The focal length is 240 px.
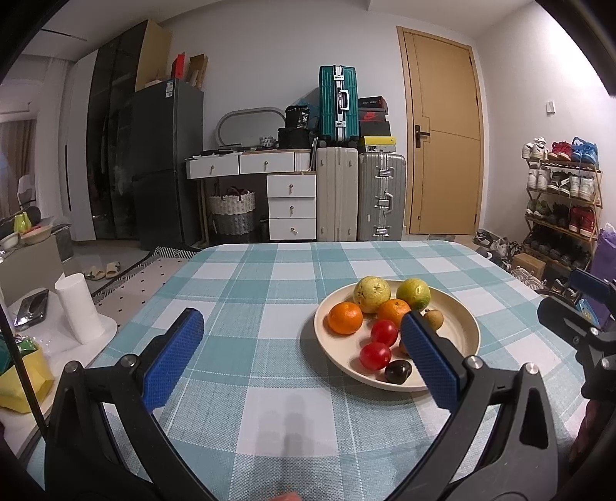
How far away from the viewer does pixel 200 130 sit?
190.4 centimetres

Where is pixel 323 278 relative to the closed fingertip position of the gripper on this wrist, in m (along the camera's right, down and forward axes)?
(0.038, 0.031, 0.277)

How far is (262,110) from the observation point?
1.826 meters

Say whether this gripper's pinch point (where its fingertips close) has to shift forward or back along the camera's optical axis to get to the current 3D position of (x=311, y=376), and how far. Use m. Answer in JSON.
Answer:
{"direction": "forward", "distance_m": 0.074}

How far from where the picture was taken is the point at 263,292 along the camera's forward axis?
36.6cm

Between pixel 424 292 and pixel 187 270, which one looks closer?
pixel 424 292

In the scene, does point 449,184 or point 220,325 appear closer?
point 220,325

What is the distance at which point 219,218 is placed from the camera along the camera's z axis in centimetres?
171.5

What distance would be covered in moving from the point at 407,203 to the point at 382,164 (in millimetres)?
754

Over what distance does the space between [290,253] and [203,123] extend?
2045mm

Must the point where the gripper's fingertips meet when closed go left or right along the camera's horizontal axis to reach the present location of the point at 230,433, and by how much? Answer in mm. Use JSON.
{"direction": "left", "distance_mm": 57}

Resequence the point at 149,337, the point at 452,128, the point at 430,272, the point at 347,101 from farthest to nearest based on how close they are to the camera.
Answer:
the point at 452,128
the point at 347,101
the point at 430,272
the point at 149,337

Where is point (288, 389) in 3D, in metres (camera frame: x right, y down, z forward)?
(-0.013, 0.138, 0.188)

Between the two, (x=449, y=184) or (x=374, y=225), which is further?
(x=449, y=184)

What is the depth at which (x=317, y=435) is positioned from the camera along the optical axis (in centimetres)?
14.0

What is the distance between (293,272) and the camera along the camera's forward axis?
1.428 ft

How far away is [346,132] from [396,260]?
1348 millimetres

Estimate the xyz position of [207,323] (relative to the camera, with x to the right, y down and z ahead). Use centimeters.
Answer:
(-12.5, 10.9, 28.2)

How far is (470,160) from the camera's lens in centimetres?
189.9

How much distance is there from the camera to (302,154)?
1.605m

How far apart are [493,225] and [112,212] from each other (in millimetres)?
3918

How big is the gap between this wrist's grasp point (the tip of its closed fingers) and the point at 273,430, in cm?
12.0

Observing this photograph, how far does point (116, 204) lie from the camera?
179.9 cm

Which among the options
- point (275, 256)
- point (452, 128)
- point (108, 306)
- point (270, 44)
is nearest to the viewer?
point (275, 256)

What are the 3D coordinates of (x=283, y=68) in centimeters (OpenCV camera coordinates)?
(-16.9, -158.8, 175.4)

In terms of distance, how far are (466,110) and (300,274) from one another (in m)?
2.578

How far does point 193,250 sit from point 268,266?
1558 mm
